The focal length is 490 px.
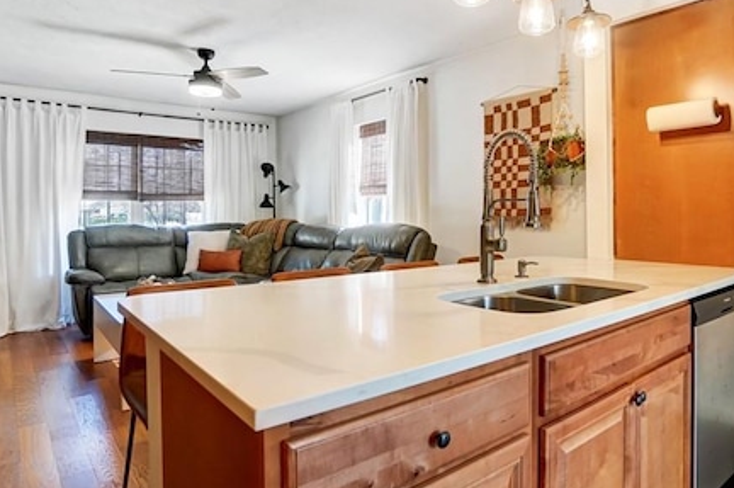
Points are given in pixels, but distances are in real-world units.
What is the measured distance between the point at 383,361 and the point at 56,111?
5.51 m

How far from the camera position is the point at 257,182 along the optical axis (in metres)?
6.43

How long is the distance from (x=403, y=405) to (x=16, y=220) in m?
5.37

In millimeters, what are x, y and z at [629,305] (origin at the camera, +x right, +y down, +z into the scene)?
(730, 168, 1313)

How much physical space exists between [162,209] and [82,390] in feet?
9.48

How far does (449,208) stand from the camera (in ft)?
13.2

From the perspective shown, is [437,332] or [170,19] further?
[170,19]

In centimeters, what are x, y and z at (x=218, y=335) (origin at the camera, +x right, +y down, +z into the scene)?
(-31, 19, 110)

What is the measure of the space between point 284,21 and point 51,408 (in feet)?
8.85

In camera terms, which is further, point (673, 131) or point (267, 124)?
point (267, 124)

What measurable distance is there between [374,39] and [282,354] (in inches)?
121

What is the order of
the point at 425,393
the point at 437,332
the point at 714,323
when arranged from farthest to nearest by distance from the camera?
the point at 714,323, the point at 437,332, the point at 425,393

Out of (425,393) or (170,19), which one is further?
(170,19)

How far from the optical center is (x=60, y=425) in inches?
114

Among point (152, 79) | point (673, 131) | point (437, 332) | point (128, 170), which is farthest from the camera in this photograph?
point (128, 170)

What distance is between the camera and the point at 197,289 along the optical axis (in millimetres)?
1804

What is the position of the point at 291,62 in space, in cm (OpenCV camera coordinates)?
(-62, -153, 408)

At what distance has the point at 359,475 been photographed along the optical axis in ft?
2.70

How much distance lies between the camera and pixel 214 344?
103 cm

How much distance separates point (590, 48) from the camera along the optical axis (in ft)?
5.96

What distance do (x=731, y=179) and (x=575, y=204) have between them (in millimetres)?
1096

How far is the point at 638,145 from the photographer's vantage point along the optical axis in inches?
90.5

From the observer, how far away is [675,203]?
2.19 m
